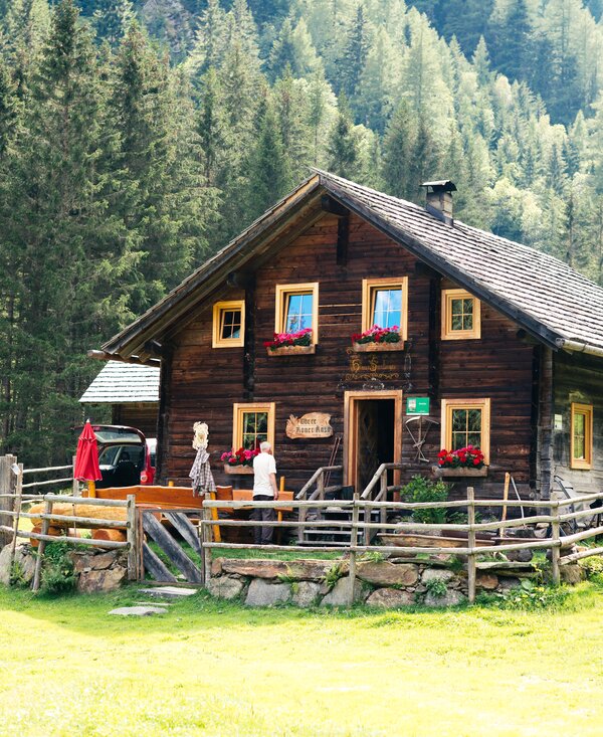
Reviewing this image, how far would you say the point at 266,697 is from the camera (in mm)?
12828

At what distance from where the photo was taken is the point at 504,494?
23.3 m

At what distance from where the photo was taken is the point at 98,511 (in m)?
21.5

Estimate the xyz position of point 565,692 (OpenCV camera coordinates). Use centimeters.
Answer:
(259, 318, 1282)

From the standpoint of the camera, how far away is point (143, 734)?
36.1 ft

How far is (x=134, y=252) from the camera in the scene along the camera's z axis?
48.0 meters

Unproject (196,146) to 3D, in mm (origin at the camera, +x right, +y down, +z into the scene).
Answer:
(-5290, -11187, 65750)

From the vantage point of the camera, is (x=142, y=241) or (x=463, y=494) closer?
(x=463, y=494)

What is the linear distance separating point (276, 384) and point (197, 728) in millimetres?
15157

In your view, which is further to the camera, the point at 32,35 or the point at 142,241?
the point at 32,35

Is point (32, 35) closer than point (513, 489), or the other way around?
point (513, 489)

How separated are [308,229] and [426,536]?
9250mm

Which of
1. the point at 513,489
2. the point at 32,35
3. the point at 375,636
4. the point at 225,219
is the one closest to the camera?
the point at 375,636

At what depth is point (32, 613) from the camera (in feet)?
63.4

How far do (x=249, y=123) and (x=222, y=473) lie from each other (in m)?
55.6

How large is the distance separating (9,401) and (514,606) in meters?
32.9

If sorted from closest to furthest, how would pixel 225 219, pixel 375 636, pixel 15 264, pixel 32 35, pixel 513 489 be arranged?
1. pixel 375 636
2. pixel 513 489
3. pixel 15 264
4. pixel 225 219
5. pixel 32 35

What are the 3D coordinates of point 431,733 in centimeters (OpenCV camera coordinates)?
(113, 316, 1130)

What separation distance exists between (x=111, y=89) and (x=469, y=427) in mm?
34976

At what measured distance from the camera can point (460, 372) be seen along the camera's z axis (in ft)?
79.6

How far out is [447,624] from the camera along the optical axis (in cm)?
1658

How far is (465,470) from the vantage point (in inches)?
930

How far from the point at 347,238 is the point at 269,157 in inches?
1560
